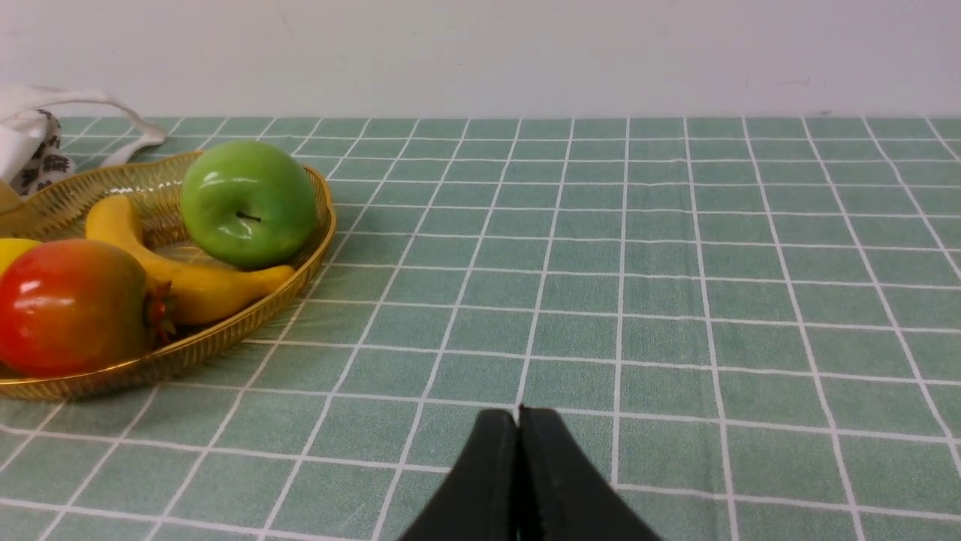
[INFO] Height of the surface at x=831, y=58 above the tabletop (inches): 1.9
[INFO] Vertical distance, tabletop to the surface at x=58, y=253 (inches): 2.9
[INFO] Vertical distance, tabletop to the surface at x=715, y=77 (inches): 1.3
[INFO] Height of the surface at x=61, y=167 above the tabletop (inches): 1.0
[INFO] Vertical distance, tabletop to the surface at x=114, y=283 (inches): 2.4
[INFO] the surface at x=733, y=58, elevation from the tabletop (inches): 1.9
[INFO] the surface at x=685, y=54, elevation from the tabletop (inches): 2.1
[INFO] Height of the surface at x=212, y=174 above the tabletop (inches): 2.7
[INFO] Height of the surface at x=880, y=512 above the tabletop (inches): 0.0
